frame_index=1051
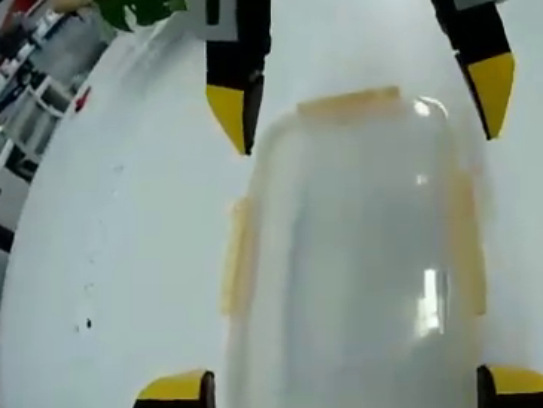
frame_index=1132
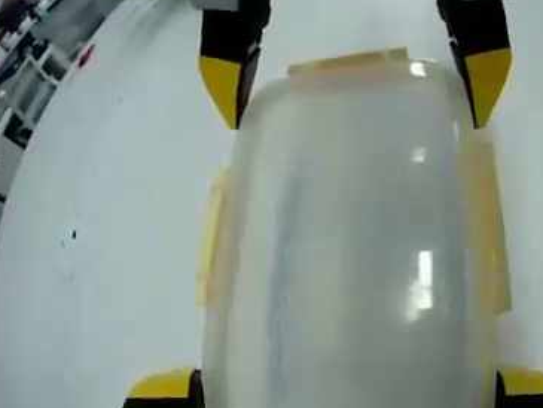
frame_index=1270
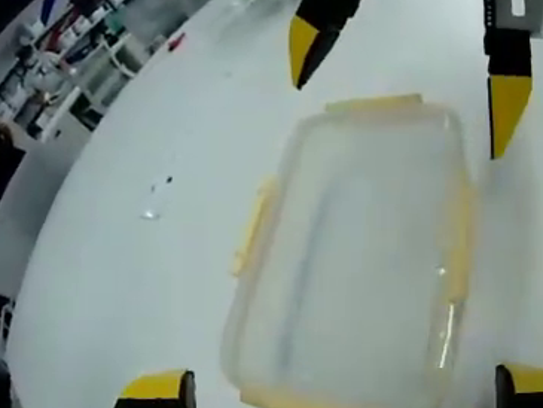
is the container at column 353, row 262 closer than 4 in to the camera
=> no
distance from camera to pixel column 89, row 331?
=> 13.4 in
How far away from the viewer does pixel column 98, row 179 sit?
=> 22.4 in
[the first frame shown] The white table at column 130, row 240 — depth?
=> 12.8 in
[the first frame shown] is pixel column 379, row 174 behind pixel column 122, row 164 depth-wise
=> no
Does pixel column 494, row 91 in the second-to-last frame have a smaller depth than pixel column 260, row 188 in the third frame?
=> yes
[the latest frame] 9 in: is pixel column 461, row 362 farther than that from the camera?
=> no
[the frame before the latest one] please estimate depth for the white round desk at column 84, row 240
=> 12.5 in
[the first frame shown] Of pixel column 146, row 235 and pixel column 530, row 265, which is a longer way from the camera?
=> pixel column 146, row 235
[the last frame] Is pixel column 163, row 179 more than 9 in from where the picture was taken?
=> yes
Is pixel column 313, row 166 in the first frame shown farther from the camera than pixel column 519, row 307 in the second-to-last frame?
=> yes
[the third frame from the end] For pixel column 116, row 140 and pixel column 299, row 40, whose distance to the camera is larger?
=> pixel column 116, row 140
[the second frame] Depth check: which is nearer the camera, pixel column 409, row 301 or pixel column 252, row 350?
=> pixel column 409, row 301
